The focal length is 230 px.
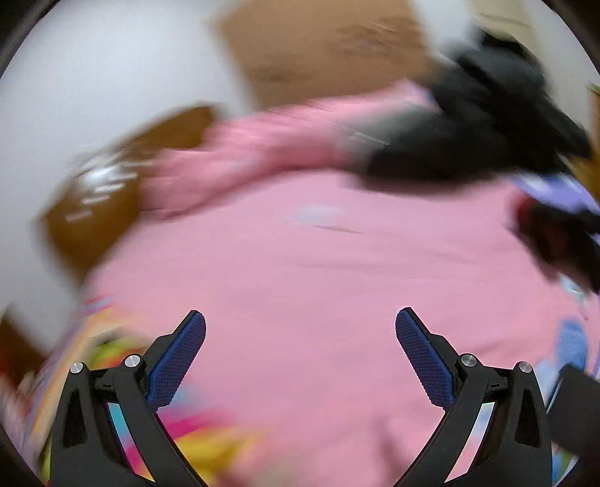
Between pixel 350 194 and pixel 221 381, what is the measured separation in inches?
16.45

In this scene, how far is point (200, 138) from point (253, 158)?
1.190 metres

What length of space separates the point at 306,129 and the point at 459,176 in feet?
1.417

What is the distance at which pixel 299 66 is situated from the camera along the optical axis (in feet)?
5.500

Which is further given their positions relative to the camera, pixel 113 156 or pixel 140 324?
pixel 113 156

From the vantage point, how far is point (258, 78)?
1.924 m

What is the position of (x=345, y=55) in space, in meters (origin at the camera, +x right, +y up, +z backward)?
(0.378, 1.613, -1.421)

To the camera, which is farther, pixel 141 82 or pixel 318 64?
pixel 318 64

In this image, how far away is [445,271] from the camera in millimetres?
245

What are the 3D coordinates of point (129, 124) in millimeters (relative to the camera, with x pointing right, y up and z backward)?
(-1248, 902, -1167)

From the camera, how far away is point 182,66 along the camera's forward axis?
137.6 cm

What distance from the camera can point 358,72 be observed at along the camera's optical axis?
149.8 centimetres

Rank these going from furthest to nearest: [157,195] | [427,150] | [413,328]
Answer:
[157,195] → [427,150] → [413,328]

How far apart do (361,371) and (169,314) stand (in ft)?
1.146

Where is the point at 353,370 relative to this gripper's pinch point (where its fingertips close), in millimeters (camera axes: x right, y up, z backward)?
(48, -79, -63)

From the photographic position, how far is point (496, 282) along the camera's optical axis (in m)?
0.199

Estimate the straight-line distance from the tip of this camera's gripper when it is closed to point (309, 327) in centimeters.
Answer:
13.6

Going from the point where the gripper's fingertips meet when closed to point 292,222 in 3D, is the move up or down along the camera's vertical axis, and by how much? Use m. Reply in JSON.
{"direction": "up", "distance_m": 0.087}

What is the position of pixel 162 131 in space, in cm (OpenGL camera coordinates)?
(-101.4, 85.2, -132.3)

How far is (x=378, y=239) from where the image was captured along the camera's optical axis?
0.336 metres

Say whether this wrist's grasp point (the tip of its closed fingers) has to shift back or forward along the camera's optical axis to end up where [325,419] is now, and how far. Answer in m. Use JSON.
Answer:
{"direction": "forward", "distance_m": 0.030}

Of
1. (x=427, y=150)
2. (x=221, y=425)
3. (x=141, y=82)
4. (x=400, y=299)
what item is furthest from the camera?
(x=141, y=82)

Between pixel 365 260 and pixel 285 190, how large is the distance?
388 millimetres

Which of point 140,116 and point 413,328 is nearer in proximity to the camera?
point 413,328

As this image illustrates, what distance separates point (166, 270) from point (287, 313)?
41.1 centimetres

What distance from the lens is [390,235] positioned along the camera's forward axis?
333 millimetres

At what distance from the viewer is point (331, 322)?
0.817 feet
